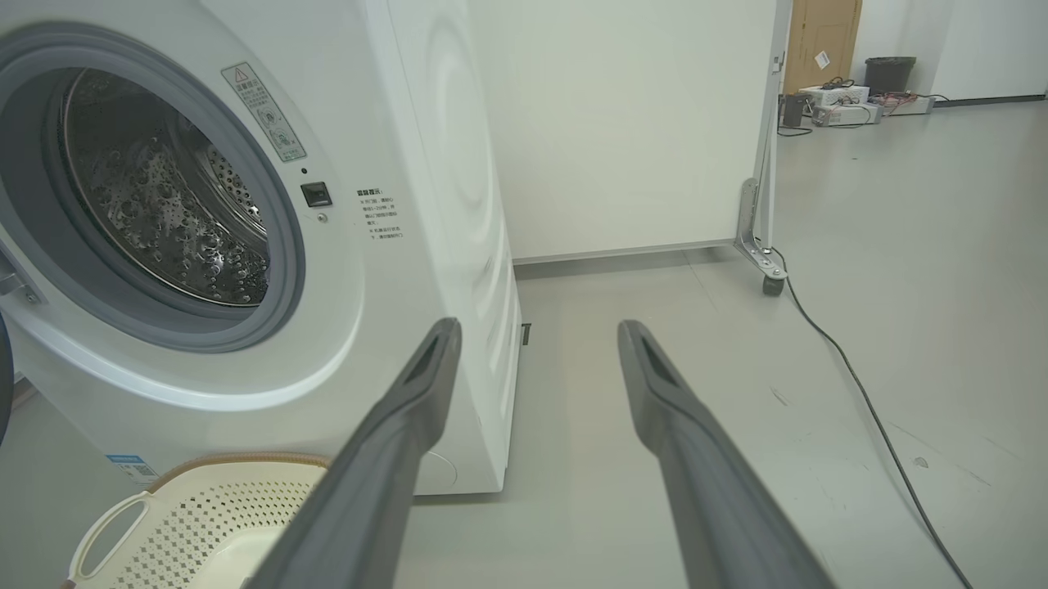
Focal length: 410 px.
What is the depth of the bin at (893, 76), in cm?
222.7
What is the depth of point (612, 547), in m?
0.512
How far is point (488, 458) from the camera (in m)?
0.524
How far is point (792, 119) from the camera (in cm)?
220.4
